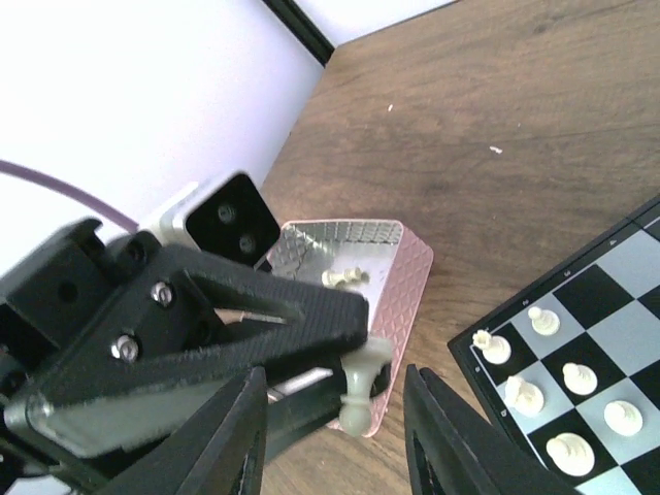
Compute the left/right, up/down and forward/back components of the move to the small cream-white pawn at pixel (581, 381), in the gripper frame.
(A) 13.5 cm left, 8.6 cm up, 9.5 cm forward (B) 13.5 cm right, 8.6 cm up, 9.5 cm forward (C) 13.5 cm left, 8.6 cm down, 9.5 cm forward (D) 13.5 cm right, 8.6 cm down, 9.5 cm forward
D
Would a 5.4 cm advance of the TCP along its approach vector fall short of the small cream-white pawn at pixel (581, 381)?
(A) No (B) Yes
B
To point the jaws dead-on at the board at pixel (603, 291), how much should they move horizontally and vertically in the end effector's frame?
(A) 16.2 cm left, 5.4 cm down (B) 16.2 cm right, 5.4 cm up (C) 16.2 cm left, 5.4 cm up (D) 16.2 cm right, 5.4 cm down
D
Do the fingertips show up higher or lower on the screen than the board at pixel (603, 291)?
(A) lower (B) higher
A
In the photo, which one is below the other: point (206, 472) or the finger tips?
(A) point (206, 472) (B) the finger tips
A
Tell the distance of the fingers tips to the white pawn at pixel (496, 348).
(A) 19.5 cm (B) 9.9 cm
A
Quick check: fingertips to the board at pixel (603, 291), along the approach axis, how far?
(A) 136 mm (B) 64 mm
A
